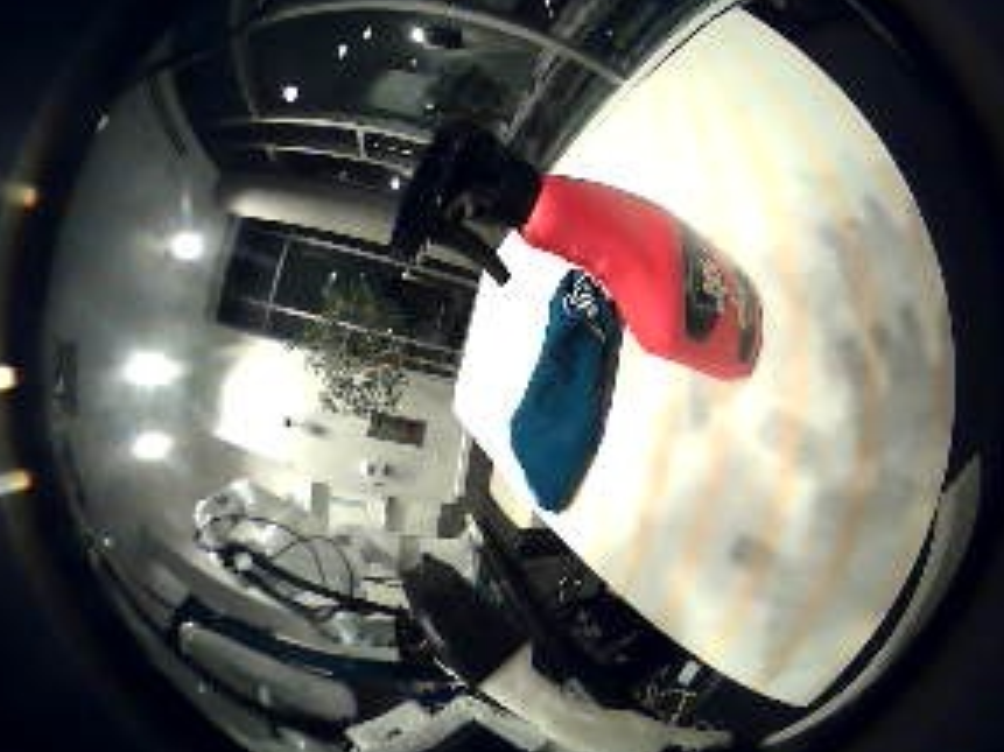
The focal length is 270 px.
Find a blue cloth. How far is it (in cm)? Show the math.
Location: (564, 414)
Edges: (531, 380), (607, 405)
Apparent span = √((607 − 531)² + (405 − 380)²) = 80 px
Real span ≈ 10.9 cm
Distance = focal length × real span ÷ apparent span = 270 × 10.9 ÷ 80 = 36.8 cm
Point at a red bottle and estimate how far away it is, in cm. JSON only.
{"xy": [655, 274], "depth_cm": 13.7}
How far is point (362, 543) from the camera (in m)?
0.411
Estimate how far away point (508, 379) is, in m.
0.717
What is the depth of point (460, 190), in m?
0.109
